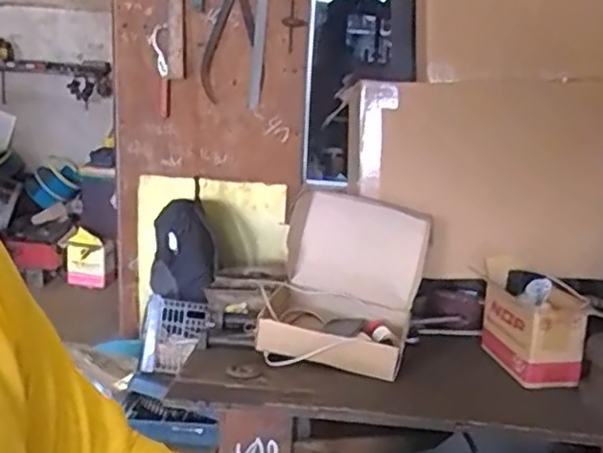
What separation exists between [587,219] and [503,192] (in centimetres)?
22.0

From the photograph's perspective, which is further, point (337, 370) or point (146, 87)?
point (146, 87)

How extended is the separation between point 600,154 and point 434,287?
460mm

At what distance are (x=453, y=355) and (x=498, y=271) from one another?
7.88 inches

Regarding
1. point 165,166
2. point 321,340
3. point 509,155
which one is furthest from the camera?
point 165,166

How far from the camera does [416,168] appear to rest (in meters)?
1.90

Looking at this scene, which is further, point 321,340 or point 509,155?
point 509,155

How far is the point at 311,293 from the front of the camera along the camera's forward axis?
1.44 meters

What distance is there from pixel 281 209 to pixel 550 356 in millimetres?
1115

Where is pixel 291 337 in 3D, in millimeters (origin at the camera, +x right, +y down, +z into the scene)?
(-17, 202, 1255)

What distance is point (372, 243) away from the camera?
56.39 inches

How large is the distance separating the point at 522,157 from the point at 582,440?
742 mm

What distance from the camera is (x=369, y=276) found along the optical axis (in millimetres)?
1433

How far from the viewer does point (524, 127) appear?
1585mm

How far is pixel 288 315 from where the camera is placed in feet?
4.68

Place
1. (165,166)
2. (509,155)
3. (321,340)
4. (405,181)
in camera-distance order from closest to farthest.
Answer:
1. (321,340)
2. (509,155)
3. (405,181)
4. (165,166)

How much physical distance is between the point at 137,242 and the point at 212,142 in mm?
401

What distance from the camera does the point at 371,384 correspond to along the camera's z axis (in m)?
1.24

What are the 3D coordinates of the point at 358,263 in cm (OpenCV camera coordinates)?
(11.9, 7.8, 145.2)

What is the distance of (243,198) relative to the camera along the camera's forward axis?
85.15 inches

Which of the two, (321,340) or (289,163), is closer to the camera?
(321,340)

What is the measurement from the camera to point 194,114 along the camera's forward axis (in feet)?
6.89

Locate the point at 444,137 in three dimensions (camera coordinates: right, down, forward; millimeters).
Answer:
(381, -237, 1837)
